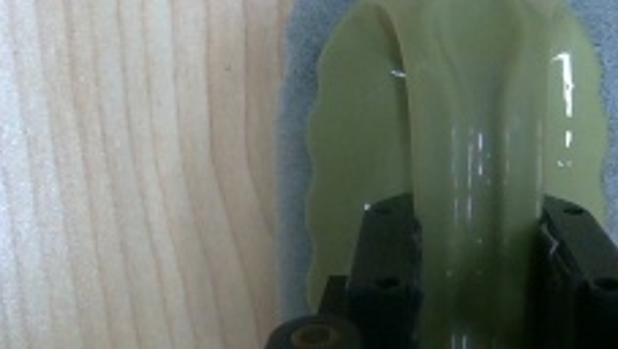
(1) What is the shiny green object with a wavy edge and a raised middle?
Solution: It looks like a plastic handle, probably that of a scrubbing brush or sponge.
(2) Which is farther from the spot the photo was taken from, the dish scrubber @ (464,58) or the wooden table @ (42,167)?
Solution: wooden table
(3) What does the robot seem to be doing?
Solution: It seems to be gripping or about to pick up a scrubber by its handle.
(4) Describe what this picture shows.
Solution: A close-up of black gripper fingers on either side of a glossy green handle with a grey-blue pad beneath it, on a light wooden surface.
